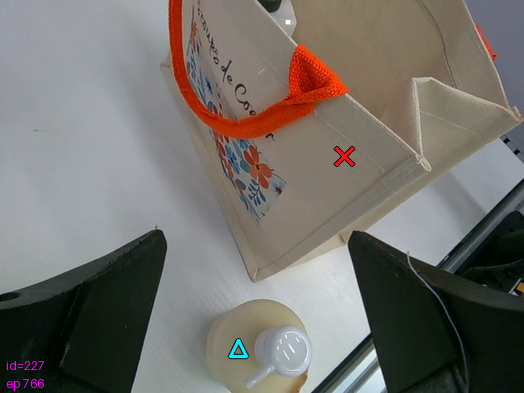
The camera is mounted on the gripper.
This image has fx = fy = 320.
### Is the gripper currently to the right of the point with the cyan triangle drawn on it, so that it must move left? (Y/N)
Y

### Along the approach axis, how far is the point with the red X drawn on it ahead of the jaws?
2.6 inches

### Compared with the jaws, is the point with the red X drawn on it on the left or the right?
Right

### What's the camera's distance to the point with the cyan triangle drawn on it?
9.1 inches

